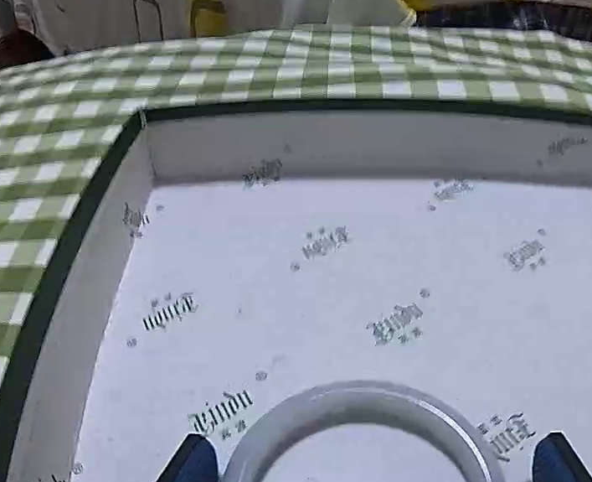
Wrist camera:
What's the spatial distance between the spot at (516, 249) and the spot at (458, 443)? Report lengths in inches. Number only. 3.3
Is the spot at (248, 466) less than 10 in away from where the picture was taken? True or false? True
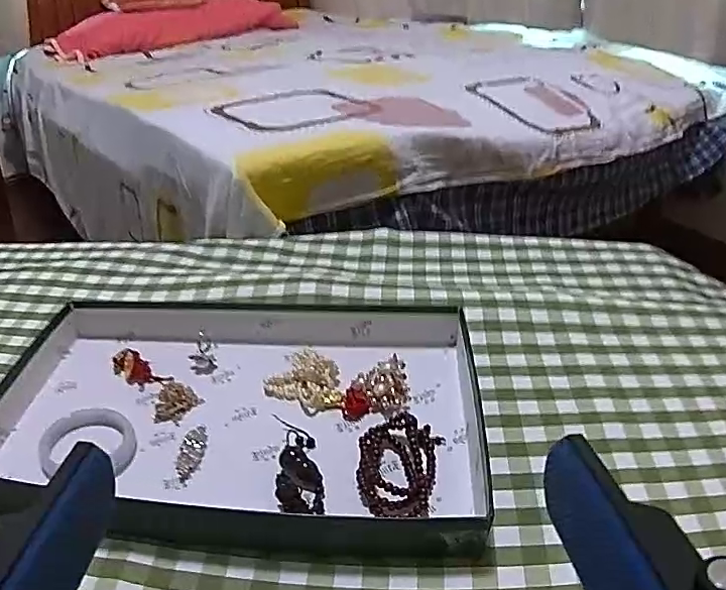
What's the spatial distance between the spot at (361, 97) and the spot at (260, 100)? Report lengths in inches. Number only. 6.7
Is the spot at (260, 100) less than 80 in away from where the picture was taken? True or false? True
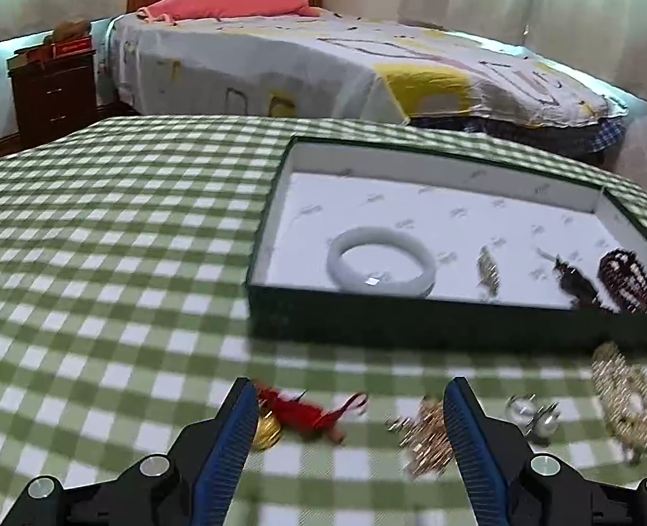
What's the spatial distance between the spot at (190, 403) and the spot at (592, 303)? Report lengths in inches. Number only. 10.2
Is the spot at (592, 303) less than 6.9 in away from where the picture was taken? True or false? False
